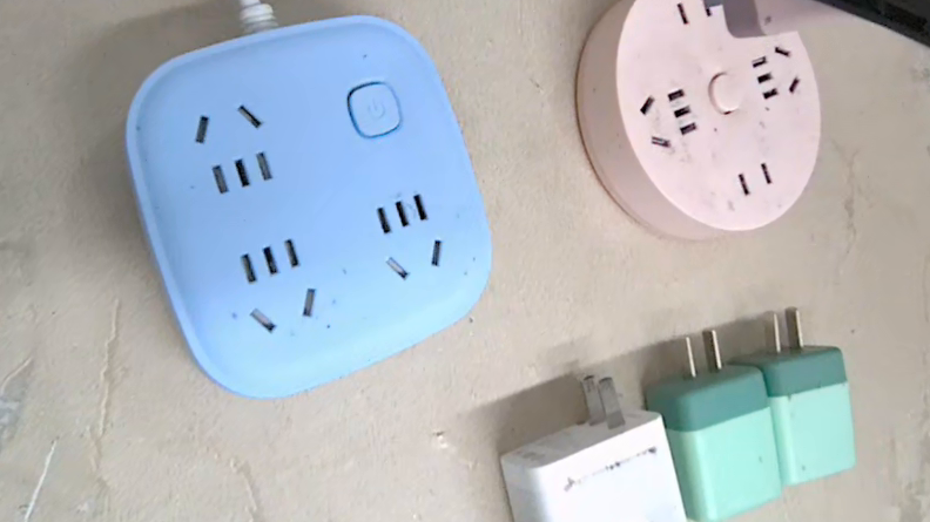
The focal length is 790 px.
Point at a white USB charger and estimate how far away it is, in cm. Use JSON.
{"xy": [598, 515], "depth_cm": 25.5}
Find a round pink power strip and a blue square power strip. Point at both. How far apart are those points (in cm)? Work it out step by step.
Round pink power strip: at (700, 104), depth ≈ 30.2 cm
Blue square power strip: at (294, 134), depth ≈ 23.4 cm
Offset in the image plane ≈ 13.9 cm
Depth offset = 30.2 - 23.4 = 6.8 cm
Total distance = √(offset in the image plane² + depth offset²) = √(13.9² + 6.8²) = 15.5 cm
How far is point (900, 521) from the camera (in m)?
0.351
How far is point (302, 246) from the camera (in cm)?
22.9
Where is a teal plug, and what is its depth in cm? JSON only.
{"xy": [716, 417], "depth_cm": 28.5}
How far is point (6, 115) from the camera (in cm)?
23.1
